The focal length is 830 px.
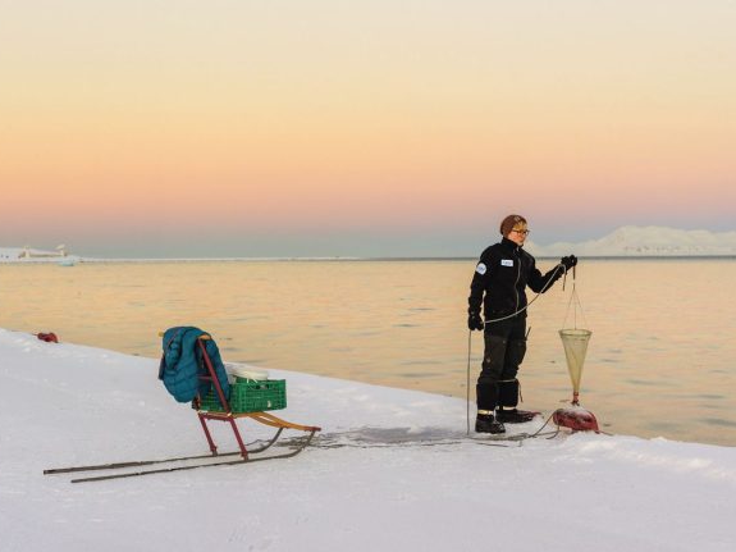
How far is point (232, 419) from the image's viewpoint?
666 cm

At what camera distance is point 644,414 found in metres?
11.5

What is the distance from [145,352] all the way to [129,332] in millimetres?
5857

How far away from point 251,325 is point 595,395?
16172 millimetres

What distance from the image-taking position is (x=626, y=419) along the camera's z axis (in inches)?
435

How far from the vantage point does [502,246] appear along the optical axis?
317 inches

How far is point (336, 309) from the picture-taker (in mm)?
35212

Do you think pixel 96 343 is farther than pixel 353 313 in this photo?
No

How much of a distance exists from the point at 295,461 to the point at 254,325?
20.6m

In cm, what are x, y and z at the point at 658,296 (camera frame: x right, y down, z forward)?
(1572, 111, 4396)

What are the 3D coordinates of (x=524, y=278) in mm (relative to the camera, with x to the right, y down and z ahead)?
(1553, 26, 8149)

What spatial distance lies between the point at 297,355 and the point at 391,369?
138 inches

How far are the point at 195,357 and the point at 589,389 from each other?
340 inches

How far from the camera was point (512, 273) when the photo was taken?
800cm

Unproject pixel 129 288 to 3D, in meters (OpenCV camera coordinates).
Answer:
(-17.25, 0.93, 60.95)

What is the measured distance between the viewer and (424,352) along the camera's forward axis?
1918 cm

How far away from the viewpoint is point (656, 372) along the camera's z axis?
15.6 m

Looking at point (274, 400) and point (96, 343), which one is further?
point (96, 343)

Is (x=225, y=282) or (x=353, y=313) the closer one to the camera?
(x=353, y=313)

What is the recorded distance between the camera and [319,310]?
34.4m

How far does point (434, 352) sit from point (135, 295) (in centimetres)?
3462

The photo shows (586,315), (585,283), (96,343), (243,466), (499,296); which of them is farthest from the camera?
(585,283)

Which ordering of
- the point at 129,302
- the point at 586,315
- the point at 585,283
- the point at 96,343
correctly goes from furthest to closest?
1. the point at 585,283
2. the point at 129,302
3. the point at 586,315
4. the point at 96,343
